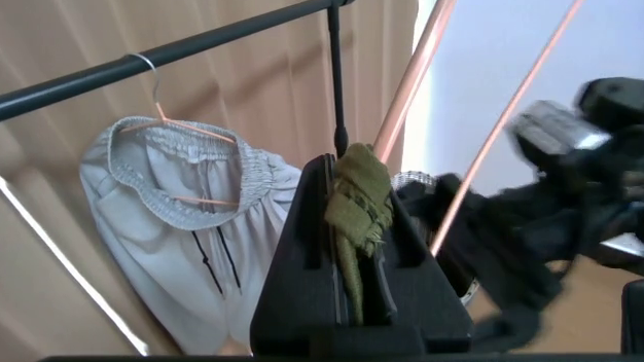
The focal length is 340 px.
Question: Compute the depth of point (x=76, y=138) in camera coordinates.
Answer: 21.7 inches

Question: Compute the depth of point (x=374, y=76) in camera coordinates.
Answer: 50.5 inches

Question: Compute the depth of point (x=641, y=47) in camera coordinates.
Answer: 38.8 inches

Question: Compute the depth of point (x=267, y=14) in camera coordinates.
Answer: 21.1 inches

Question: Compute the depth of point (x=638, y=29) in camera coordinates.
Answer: 37.7 inches

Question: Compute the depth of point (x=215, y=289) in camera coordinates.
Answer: 24.5 inches

